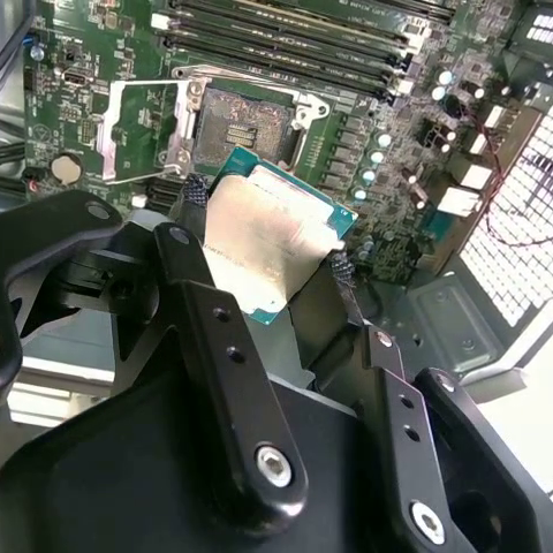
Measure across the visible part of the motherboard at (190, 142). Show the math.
Actual size ≈ 30.5 cm
Opposite edges: (27, 142), (491, 142)
Apparent size = 491 − 27 = 464 px
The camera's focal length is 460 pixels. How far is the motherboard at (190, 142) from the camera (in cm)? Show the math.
Distance = focal length × actual size / apparent size = 460 × 30.5 / 464 = 30.2 cm
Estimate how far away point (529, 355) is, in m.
0.236
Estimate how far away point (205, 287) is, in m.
0.093
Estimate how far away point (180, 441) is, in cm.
6.7
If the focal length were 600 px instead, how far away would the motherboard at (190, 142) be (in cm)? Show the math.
Distance = focal length × actual size / apparent size = 600 × 30.5 / 464 = 39.4 cm
